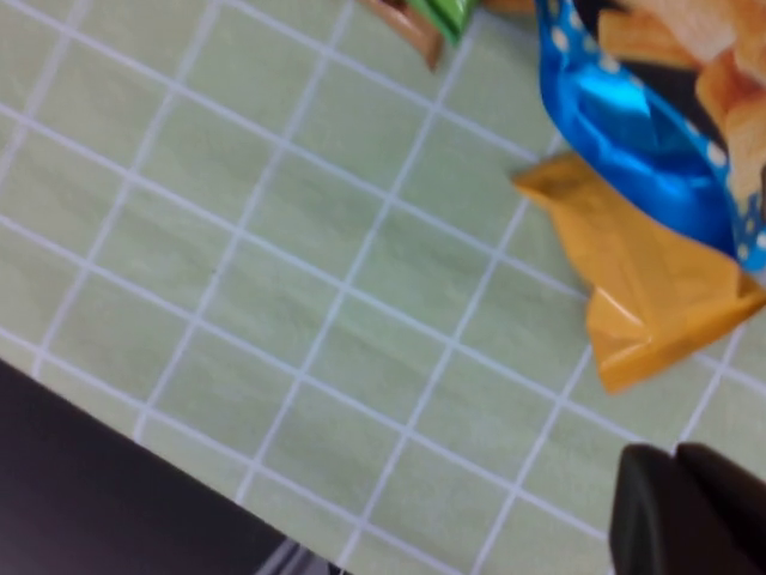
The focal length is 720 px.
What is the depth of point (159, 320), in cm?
29.6
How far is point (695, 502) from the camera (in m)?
0.095
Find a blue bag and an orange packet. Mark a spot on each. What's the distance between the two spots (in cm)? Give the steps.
Blue bag: at (633, 126), depth: about 24.1 cm
Orange packet: at (646, 288), depth: about 26.5 cm
Gap across the image: about 5.4 cm
Depth gap = 26.5 - 24.1 = 2.4 cm
Total distance = sqrt(gap across the image^2 + depth gap^2) = sqrt(5.4^2 + 2.4^2) = 5.9 cm
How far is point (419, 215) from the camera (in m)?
0.294
